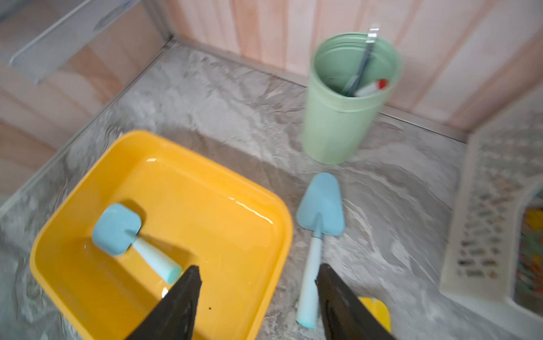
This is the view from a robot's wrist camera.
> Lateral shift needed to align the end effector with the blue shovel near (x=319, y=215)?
Right: 8.8 cm.
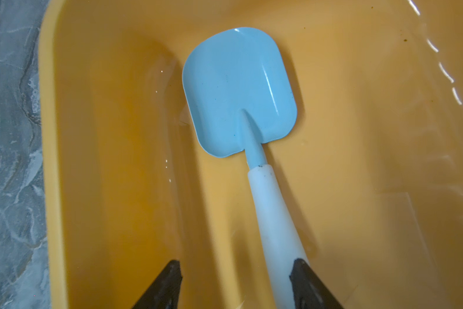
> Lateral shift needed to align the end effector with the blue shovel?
Left: 0.5 cm.
